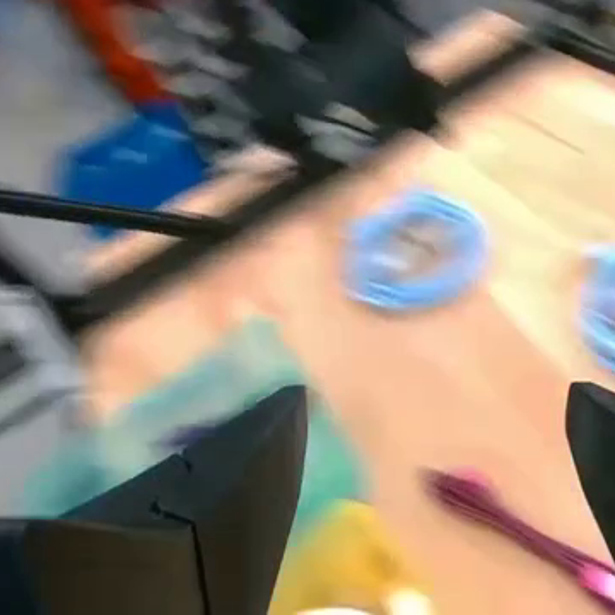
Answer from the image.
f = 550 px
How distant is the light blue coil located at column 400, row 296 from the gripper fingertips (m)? 0.436
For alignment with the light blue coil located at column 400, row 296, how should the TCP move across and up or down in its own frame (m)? 0.007 to the right, 0.122 down
